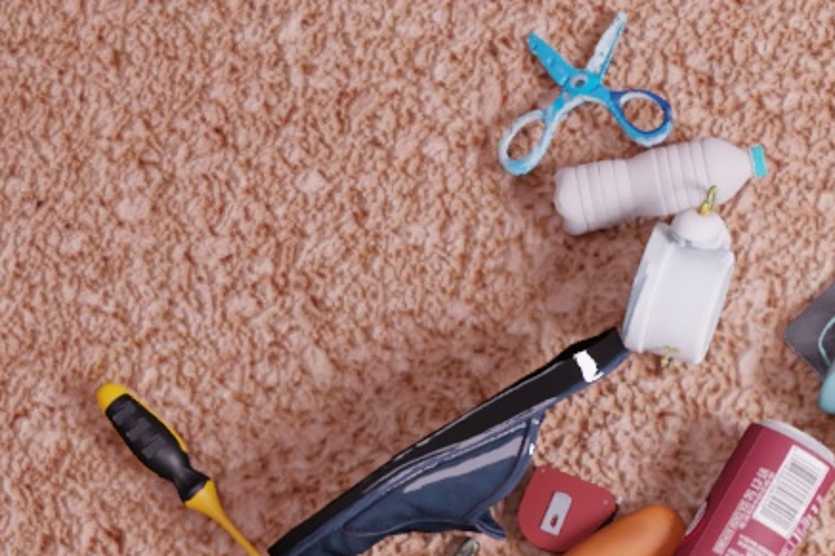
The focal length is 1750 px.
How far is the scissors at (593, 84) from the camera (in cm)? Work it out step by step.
Edge pixels: (497, 152), (674, 114)
True size parallel to the image plane ≈ 11.9 cm
Size in pixels = √((674 - 497)² + (152 - 114)²) = 181 px
Depth = focal length · true size / size in pixels = 1750 · 11.9 / 181 = 115.1 cm
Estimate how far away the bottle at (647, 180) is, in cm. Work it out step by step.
Edge pixels: (554, 205), (764, 157)
True size parallel to the image plane ≈ 13.9 cm
Size in pixels = √((764 - 554)² + (205 - 157)²) = 215 px
Depth = focal length · true size / size in pixels = 1750 · 13.9 / 215 = 113.1 cm
